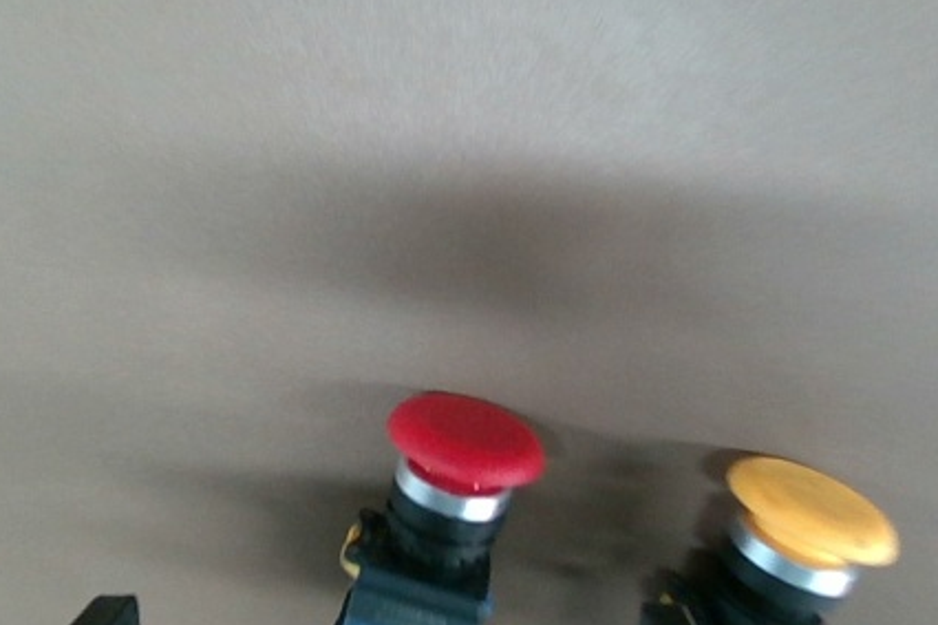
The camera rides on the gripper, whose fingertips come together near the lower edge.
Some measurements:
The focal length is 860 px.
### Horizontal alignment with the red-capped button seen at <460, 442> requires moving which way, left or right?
Right

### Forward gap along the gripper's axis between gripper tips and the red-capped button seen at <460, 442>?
4.4 centimetres

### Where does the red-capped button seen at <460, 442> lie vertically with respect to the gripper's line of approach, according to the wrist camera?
Up: 2.4 centimetres

